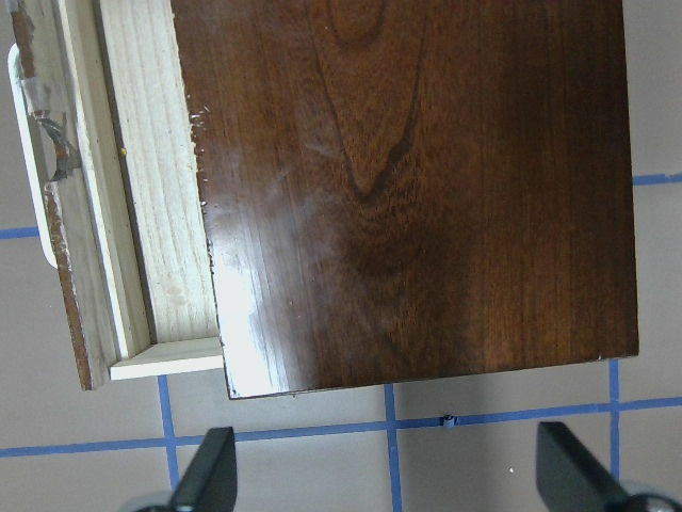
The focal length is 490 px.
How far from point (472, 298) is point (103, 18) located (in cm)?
35.0

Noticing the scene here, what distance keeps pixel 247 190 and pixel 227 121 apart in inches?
1.64

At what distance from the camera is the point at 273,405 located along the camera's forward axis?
53.0 cm

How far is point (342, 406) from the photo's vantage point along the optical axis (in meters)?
0.530

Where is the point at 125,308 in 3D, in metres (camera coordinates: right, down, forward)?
(-0.166, 0.038, 0.375)

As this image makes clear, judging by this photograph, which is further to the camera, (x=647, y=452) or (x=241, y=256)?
(x=647, y=452)

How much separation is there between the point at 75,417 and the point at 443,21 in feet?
1.734

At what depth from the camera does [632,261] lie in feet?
0.980

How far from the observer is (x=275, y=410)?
0.531 m

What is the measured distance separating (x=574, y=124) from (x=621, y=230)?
0.070 meters

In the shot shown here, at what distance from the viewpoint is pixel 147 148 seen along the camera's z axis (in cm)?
39.8

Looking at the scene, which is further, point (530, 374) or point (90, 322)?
point (530, 374)

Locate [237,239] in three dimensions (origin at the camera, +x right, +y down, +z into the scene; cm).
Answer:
(-6.5, -1.1, 29.9)

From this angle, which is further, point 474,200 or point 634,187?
point 634,187

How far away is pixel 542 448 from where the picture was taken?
14.1 cm

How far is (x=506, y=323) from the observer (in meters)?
0.305

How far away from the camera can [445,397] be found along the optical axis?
528 mm
